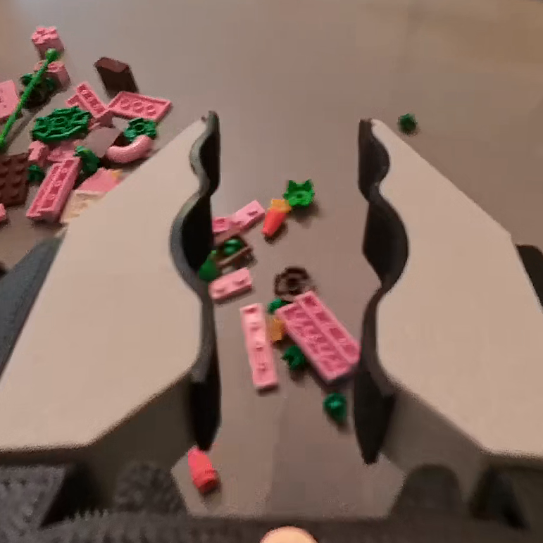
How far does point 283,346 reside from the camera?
0.213 metres

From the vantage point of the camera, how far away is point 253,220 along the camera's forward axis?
9.48 inches

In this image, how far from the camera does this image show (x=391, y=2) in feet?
1.043

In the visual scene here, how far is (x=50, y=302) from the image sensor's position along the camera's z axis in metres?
0.084

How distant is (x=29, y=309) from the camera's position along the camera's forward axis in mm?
83

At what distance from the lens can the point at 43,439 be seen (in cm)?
6.9

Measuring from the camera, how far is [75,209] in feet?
0.829

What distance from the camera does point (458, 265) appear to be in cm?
8.8
